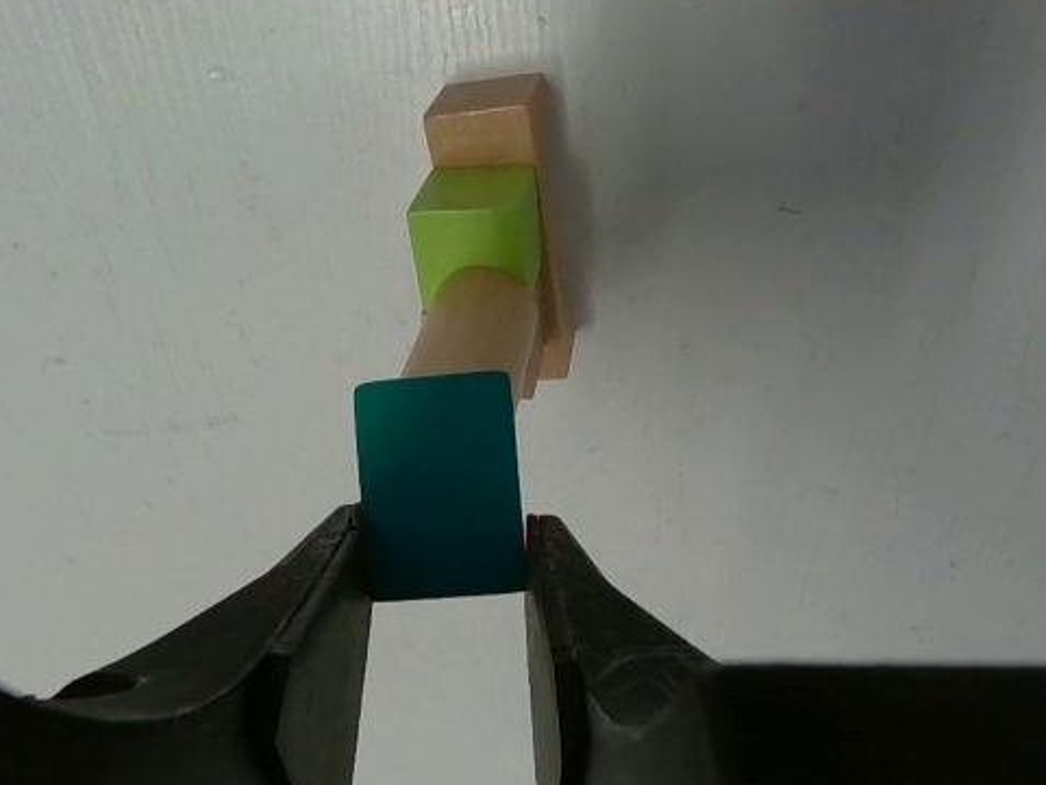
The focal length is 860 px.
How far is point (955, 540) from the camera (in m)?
0.276
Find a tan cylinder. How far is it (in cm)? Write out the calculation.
Position in the image: (481, 320)
Edges: (425, 318), (536, 342)
Span in the image = √((536 - 425)² + (342 - 318)²) = 114 px
True span ≈ 2.4 cm
Distance = focal length · true span / span in the image = 860 · 2.4 / 114 = 18.1 cm
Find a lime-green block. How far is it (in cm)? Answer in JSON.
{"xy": [477, 216], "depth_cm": 18.2}
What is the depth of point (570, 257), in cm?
23.8
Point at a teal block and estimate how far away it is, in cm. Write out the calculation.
Position in the image: (438, 438)
Edges: (430, 376), (449, 597)
Span in the image = √((449 - 430)² + (597 - 376)²) = 222 px
True span ≈ 3.7 cm
Distance = focal length · true span / span in the image = 860 · 3.7 / 222 = 14.3 cm
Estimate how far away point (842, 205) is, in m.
0.215
